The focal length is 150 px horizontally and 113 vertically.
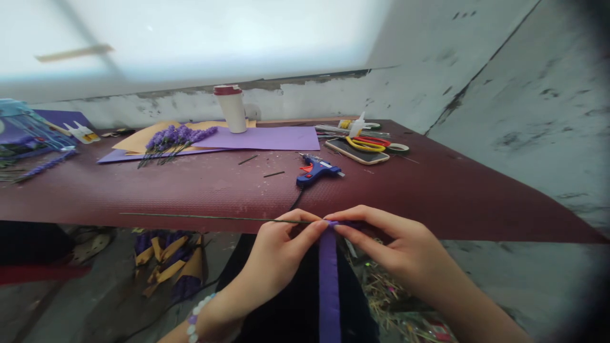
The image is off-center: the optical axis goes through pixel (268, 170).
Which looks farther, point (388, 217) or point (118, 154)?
point (118, 154)

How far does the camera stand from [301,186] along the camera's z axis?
290 millimetres

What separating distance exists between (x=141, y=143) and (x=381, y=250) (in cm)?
67.7

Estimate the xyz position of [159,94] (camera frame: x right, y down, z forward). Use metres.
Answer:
(-0.484, -0.449, 0.674)

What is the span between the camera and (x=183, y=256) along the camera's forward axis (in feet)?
2.834

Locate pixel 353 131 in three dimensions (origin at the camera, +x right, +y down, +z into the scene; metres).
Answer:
(0.269, -0.164, 0.480)

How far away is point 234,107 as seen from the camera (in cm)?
50.6

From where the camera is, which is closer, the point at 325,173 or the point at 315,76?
the point at 325,173

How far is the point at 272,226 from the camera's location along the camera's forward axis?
168 millimetres

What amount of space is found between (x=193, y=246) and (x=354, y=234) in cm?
116.4

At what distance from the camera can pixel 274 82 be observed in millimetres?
629

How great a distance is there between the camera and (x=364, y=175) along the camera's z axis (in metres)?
0.326

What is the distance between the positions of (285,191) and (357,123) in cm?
37.7

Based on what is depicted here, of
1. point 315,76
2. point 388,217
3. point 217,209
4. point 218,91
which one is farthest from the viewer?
point 315,76

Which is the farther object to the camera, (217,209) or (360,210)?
(217,209)

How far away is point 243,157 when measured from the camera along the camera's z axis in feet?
1.399

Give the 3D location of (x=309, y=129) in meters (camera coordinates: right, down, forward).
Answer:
(0.153, -0.203, 0.559)

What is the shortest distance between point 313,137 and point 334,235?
413 millimetres

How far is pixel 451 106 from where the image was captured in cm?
71.0

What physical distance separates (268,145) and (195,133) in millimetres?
295

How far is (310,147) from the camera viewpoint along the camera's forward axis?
0.447 metres

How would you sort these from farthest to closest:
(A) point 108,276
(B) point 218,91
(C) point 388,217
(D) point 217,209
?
(A) point 108,276 > (B) point 218,91 > (D) point 217,209 > (C) point 388,217

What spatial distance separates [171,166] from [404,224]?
0.482 m
